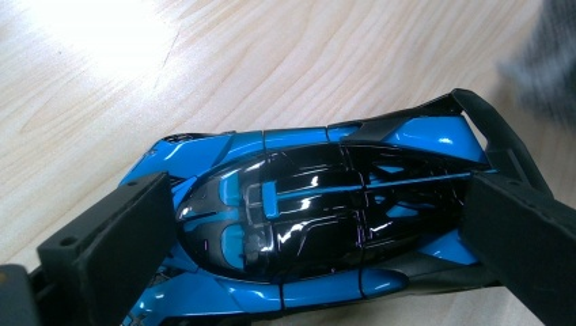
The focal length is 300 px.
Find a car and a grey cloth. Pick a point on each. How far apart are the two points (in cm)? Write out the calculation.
Car: at (318, 208), depth ~ 8.7 cm
Grey cloth: at (541, 71), depth ~ 16.2 cm
Difference in the image plane ~ 14.6 cm
Depth difference = 16.2 - 8.7 = 7.5 cm
Straight-line distance = sqrt(difference in the image plane**2 + depth difference**2) = sqrt(14.6**2 + 7.5**2) = 16.4 cm
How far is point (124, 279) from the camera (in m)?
0.063
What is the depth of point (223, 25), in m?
0.171
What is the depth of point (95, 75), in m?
0.152
